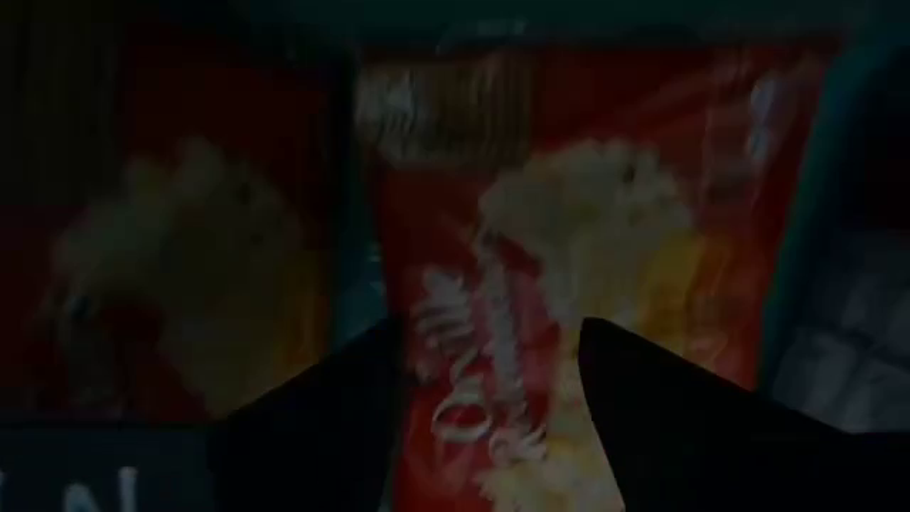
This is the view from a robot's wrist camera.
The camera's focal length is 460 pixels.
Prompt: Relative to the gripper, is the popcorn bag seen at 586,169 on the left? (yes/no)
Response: No

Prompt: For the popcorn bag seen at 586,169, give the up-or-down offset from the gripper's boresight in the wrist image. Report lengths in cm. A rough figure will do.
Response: 4 cm up

